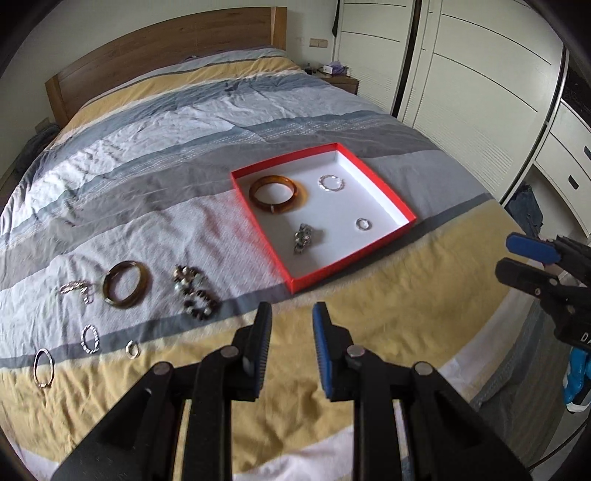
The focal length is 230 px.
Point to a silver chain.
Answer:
[75,285]

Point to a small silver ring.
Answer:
[131,349]

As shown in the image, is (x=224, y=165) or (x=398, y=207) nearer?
(x=398, y=207)

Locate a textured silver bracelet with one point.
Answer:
(90, 338)

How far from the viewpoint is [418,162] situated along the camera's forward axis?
45.1cm

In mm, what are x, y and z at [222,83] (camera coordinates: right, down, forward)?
(-336, -789, 832)

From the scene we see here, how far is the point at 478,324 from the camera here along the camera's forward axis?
23.1 cm

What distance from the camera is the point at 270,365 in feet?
0.696

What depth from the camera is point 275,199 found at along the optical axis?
1.139 ft

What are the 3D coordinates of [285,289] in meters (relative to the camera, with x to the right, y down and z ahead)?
(-0.009, 0.047, 0.267)

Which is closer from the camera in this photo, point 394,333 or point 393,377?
point 393,377

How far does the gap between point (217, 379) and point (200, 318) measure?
192mm

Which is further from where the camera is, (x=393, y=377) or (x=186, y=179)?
(x=186, y=179)

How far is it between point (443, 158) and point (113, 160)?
2.992 feet

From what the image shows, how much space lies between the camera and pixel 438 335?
0.758 feet

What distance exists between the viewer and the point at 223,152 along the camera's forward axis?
1.424 feet

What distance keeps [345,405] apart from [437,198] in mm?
398

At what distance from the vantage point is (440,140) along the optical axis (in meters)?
1.027

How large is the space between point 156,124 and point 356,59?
1620 millimetres

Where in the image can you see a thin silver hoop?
[43, 367]

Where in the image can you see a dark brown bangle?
(125, 283)

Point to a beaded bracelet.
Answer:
(195, 292)

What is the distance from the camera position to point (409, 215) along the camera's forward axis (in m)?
0.300
